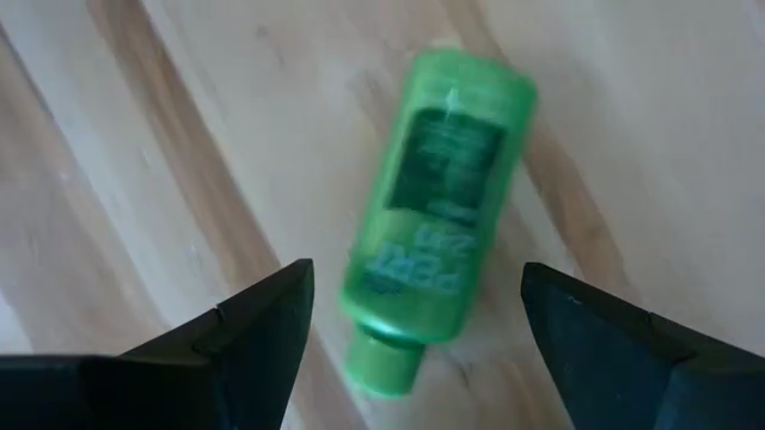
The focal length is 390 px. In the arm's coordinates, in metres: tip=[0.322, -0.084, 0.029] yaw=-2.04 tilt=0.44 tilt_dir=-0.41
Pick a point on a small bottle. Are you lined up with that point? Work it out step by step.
Small bottle: pixel (436, 204)
Spot straight below the gripper: (420, 285)
Gap right in the image ~ 0.004 m
Gap up in the image ~ 0.022 m
Image right, in the arm's axes = (cos(yaw), sin(yaw)) = (cos(-2.04), sin(-2.04)) = (-0.452, -0.892)
Image up, in the arm's axes = (-sin(yaw), cos(yaw)) = (0.892, -0.452)
Move = gap right * image right + gap up * image up = 0.004 * (-0.452, -0.892) + 0.022 * (0.892, -0.452) = (0.018, -0.014) m
New position = tip + move = (0.322, -0.084) + (0.018, -0.014) = (0.340, -0.098) m
Length of the move = sqrt(0.018**2 + (-0.014)**2) = 0.023 m
Lined up (within 0.02 m)? 0.023 >= 0.02, so no
